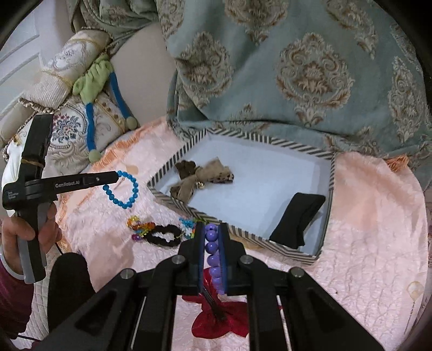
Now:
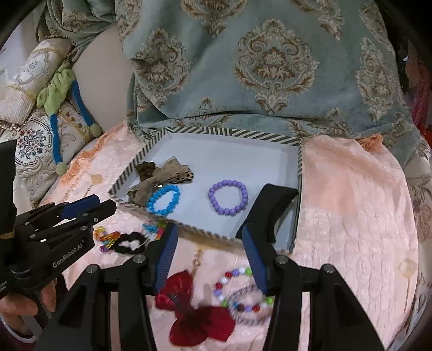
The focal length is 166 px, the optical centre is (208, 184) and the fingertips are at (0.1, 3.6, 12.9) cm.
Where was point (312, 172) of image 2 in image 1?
[341, 187]
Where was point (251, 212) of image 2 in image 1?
[284, 217]
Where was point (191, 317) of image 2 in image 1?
[217, 310]
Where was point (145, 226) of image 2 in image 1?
[181, 220]
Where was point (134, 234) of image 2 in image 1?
[170, 227]
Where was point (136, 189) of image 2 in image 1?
[179, 185]
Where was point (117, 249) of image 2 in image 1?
[150, 239]
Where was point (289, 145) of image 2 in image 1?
[323, 158]
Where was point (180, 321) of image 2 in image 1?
[205, 313]
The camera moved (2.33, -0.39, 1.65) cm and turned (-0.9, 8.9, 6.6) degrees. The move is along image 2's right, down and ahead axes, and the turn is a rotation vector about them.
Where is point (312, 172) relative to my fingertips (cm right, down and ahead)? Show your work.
In image 1: (341, 187)
Lens distortion: too large to triangulate
Depth ≈ 26.5 cm
Right of the camera ≈ 19.3 cm
Down from the camera ≈ -2.3 cm
From the fingertips = (right, down, depth) - fingertips = (19.3, -2.3, 26.5) - (0.1, 3.6, 12.9) = (19.2, -5.9, 13.6) cm
Between the fingers? no
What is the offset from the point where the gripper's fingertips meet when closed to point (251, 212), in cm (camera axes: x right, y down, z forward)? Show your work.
In image 1: (284, 217)
Lens distortion: small
Corrected for the turn = (284, 217) rotated by (0.9, -8.9, -6.6) degrees = (257, 206)
Disparity in x = 257 - 251 = 6 px, too small to triangulate
Depth ≈ 21.1 cm
Right of the camera ≈ 5.7 cm
Down from the camera ≈ 3.7 cm
From the fingertips = (right, down, depth) - fingertips = (5.7, 3.7, 21.1) - (0.1, 3.6, 12.9) = (5.6, 0.1, 8.2) cm
Between the fingers? no
